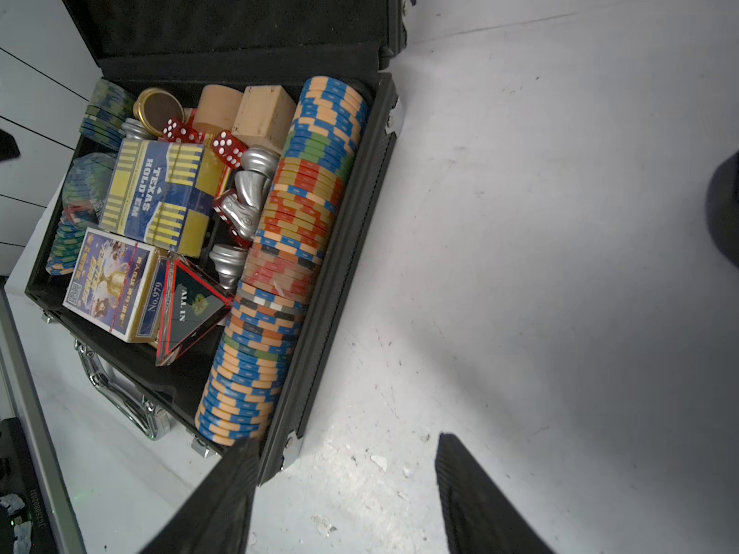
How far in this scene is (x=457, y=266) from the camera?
168 mm

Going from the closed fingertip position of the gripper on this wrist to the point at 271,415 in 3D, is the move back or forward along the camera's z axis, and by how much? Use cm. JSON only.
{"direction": "forward", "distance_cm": 6.3}

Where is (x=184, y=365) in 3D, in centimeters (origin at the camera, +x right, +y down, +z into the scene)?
(-12.4, 5.5, 19.8)

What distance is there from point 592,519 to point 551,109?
17.6cm

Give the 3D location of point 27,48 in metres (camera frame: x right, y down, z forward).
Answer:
(-0.356, -0.221, 0.299)

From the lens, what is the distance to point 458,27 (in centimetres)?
19.6

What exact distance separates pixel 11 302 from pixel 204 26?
0.37m

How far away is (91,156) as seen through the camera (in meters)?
0.25

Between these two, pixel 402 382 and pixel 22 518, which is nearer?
pixel 402 382

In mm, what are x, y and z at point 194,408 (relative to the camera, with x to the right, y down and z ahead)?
(-99, 69, 167)

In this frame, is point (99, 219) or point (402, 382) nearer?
point (402, 382)

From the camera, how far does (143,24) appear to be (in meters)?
0.24

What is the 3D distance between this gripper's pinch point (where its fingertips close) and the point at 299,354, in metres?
0.07

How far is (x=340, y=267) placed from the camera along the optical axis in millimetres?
163

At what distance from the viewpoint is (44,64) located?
0.31 metres

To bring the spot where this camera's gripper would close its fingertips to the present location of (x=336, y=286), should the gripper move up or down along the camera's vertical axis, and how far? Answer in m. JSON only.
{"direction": "up", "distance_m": 0.046}

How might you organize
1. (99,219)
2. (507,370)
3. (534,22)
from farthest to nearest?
(99,219), (534,22), (507,370)

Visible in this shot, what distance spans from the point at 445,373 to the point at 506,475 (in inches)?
1.85

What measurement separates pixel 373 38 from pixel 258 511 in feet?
0.85

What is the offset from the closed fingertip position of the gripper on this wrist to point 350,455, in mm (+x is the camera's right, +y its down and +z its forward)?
(-5, 38, 71)

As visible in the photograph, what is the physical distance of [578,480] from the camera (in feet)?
0.44

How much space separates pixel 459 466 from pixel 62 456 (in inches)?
13.52

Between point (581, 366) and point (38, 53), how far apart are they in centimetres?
53.6

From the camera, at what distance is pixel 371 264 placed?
18.4 cm

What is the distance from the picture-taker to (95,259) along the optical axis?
8.36 inches

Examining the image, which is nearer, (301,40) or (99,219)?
(301,40)

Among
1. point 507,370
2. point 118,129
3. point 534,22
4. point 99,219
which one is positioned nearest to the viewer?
point 507,370
